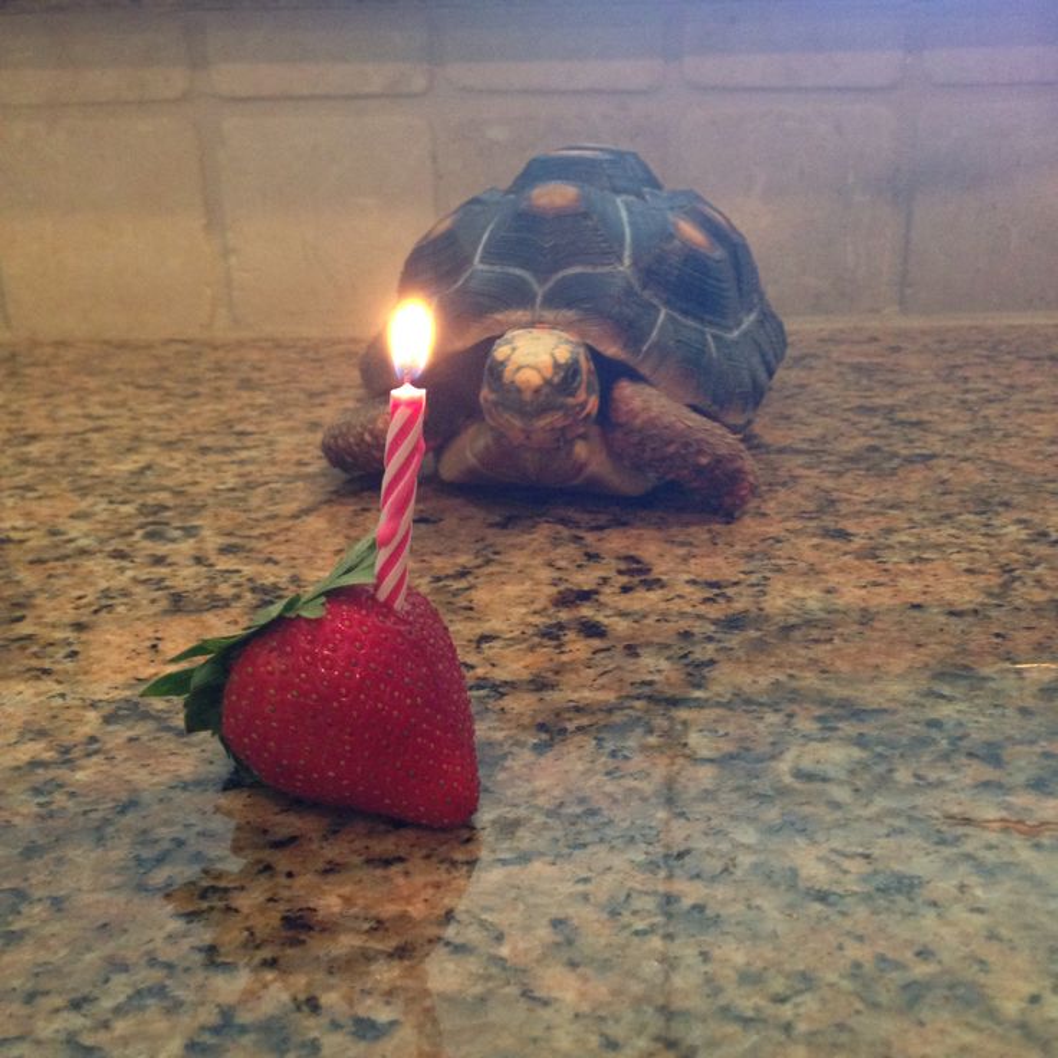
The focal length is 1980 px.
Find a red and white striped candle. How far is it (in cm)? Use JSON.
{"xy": [401, 450], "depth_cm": 31.2}
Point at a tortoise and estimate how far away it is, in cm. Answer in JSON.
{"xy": [585, 339], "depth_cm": 45.3}
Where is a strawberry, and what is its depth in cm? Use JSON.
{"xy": [341, 702], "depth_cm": 31.1}
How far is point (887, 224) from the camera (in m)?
0.610
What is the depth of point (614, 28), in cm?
59.4
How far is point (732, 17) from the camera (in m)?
0.591
